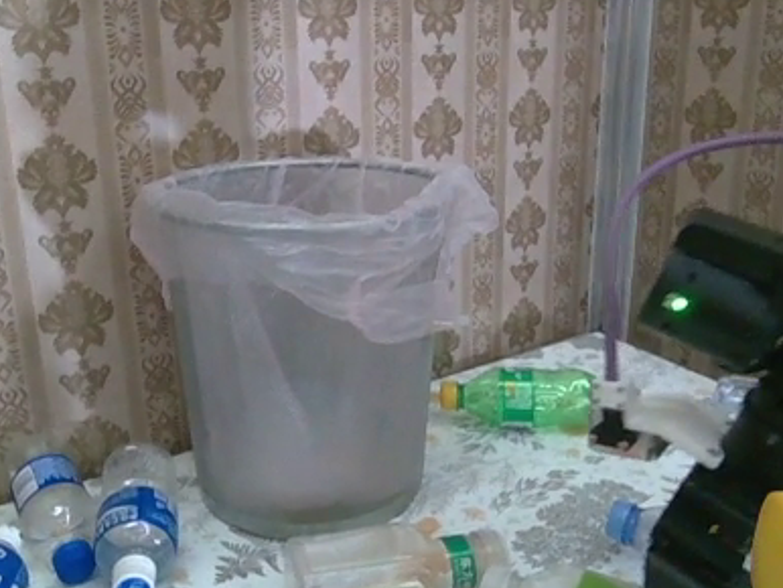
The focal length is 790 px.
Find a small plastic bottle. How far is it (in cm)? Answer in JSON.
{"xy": [136, 528], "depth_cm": 58.8}
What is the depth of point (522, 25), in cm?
93.2
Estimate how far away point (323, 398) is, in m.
0.610
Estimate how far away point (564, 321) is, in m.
1.092
